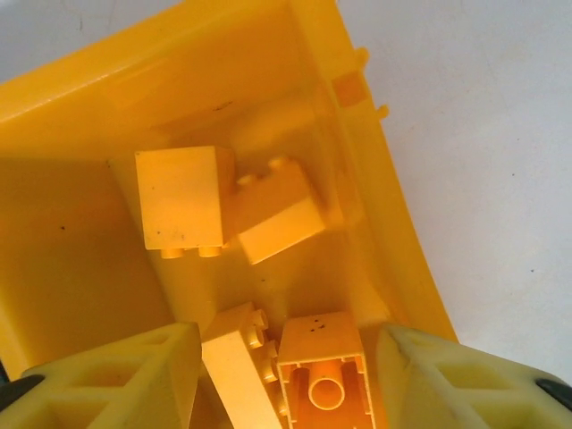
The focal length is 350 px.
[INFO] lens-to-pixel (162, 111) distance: 12.5 cm
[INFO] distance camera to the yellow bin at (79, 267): 12.5 cm
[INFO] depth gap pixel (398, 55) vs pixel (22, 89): 6.1 cm
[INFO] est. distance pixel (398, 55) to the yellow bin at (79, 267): 15.3 cm
